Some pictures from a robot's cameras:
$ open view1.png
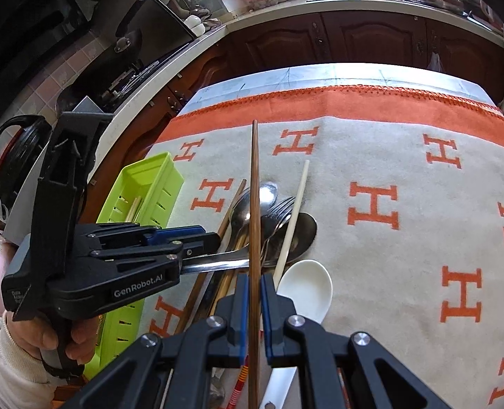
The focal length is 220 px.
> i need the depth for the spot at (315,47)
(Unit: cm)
Around 58.0 cm.
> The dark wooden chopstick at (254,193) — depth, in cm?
Around 14.2 cm.
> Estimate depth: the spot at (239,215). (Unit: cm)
Around 20.2 cm.
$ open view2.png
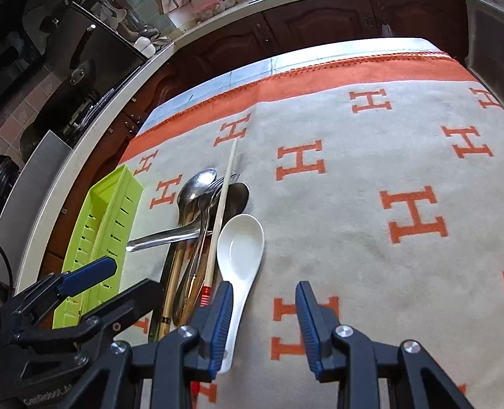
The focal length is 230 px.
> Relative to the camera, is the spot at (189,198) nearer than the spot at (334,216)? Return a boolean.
False
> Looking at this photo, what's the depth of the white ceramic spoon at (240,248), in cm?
Around 18.2 cm.
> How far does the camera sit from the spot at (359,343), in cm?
Around 6.3 cm.
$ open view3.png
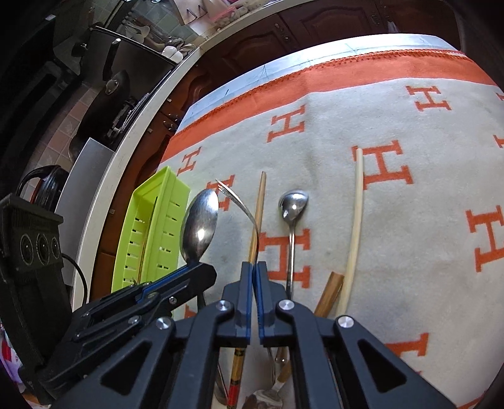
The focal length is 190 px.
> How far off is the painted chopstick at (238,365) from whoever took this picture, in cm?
Around 12.3 cm.
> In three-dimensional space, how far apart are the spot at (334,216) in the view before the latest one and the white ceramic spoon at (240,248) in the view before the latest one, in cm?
Around 7.7 cm.
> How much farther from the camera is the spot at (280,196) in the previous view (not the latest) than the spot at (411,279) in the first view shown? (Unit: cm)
7.9 cm.
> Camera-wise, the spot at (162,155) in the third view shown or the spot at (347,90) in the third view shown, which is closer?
The spot at (347,90) in the third view shown.
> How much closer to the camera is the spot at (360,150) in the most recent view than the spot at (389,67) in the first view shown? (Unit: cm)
13.4 cm.
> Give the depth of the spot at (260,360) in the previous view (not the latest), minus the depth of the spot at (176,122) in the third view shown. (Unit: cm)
-36.7 cm.
